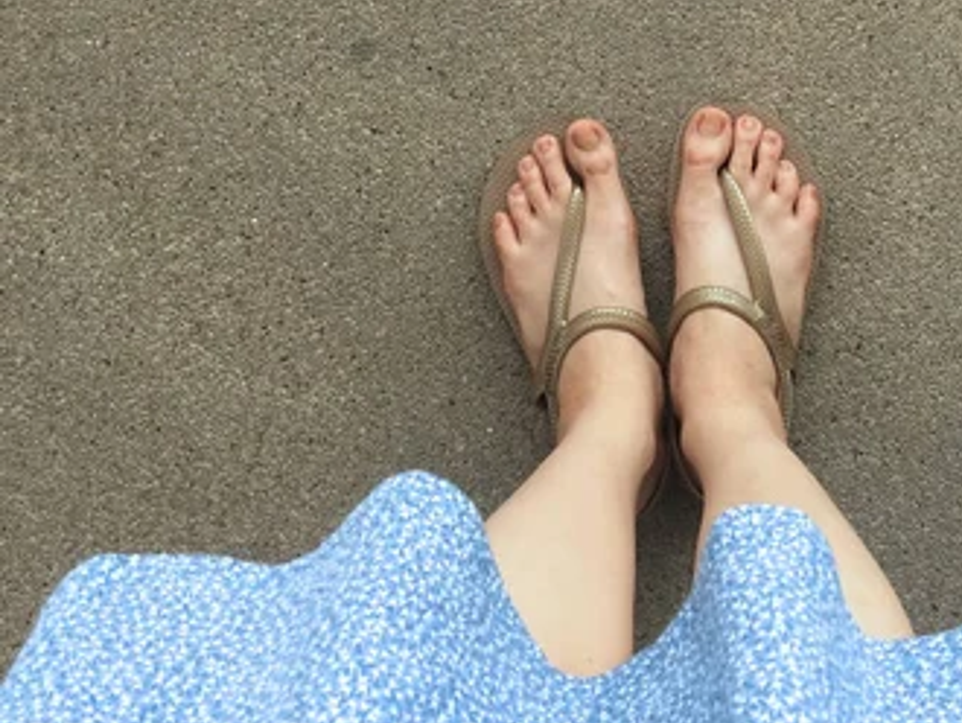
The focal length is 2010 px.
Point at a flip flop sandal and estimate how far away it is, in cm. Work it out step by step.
Location: (561, 284)
Edge pixels: (508, 144), (645, 511)
Size in the image = sqrt((645 - 508)^2 + (511 - 144)^2) = 392 px
True size ≈ 22.8 cm
Depth = focal length * true size / size in the image = 2010 * 22.8 / 392 = 116.9 cm
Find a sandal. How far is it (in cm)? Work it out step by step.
Location: (756, 275)
Edge pixels: (701, 499), (750, 103)
Size in the image = sqrt((750 - 701)^2 + (499 - 103)^2) = 399 px
True size ≈ 23.2 cm
Depth = focal length * true size / size in the image = 2010 * 23.2 / 399 = 116.9 cm
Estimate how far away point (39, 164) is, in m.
1.174
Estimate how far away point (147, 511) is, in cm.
115.7
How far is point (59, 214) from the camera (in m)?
1.171
